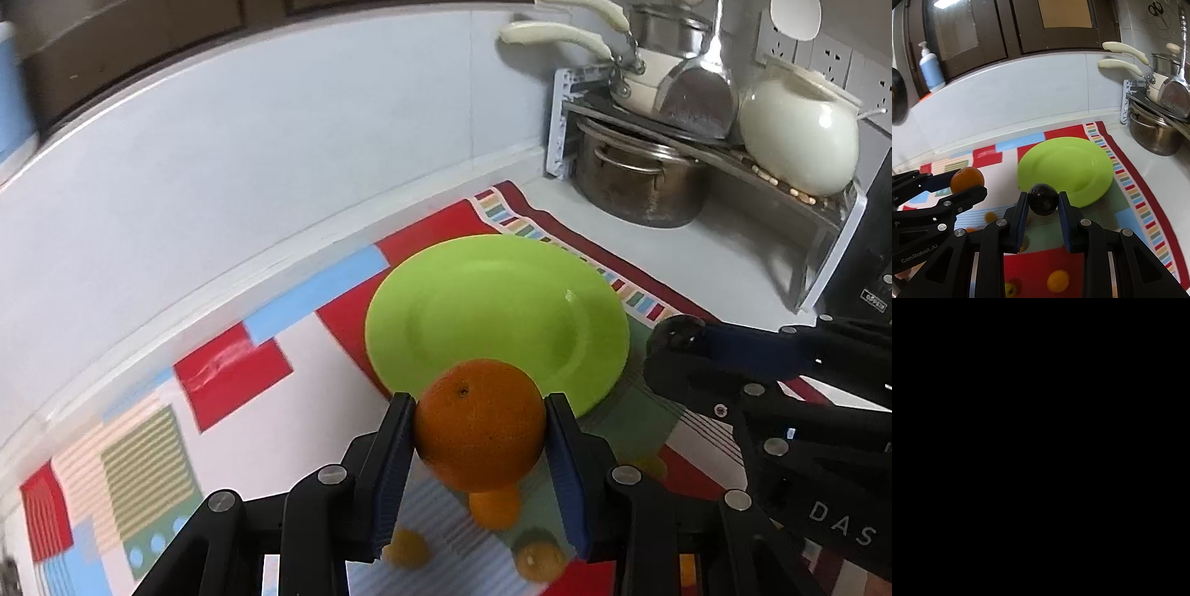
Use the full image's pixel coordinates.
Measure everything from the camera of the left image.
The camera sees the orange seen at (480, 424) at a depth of 97 mm.
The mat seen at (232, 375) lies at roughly 286 mm from the camera.
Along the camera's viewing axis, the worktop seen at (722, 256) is 419 mm out.
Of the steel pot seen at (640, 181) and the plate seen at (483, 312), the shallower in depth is the plate.
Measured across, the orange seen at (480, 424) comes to 36 mm.
